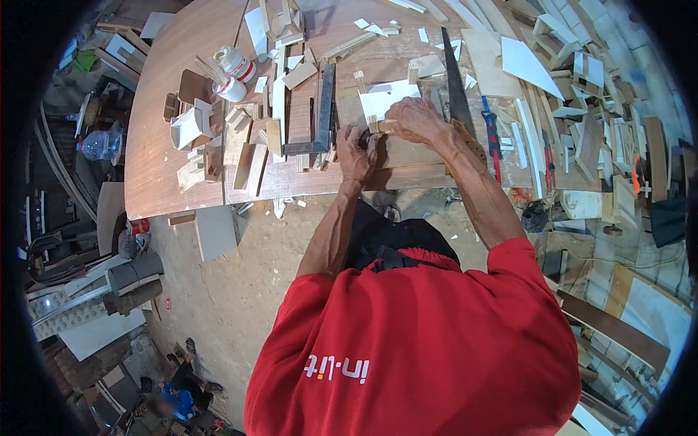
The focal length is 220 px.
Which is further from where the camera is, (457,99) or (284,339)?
(457,99)

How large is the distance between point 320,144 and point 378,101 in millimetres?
164

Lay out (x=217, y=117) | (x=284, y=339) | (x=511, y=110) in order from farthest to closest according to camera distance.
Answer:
(x=217, y=117) → (x=511, y=110) → (x=284, y=339)

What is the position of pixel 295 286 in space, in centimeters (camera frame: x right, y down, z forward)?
(-10.3, 9.5, 33.3)

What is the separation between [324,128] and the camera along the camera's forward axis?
1.586ft

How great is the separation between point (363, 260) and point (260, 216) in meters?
1.17

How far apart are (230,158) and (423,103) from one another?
0.51 m

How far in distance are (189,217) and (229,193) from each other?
82.5 cm

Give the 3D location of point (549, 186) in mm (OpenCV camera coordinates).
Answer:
(528, -111, 453)

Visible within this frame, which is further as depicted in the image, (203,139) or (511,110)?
(203,139)

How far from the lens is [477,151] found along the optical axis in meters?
0.45

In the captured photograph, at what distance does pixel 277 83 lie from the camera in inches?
18.54

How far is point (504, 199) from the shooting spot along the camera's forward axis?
0.918 feet

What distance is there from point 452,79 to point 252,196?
0.59 m

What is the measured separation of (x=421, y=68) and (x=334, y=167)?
33.8 centimetres

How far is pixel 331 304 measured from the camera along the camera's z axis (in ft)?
0.85

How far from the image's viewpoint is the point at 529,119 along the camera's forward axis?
419 millimetres

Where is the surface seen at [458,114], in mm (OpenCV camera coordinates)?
(230, -263, 445)

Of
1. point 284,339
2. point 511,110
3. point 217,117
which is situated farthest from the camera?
point 217,117

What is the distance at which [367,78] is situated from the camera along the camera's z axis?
1.521ft

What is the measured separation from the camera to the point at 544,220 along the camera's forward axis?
3.682ft

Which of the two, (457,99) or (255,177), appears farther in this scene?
(255,177)

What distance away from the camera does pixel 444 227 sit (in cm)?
125.3
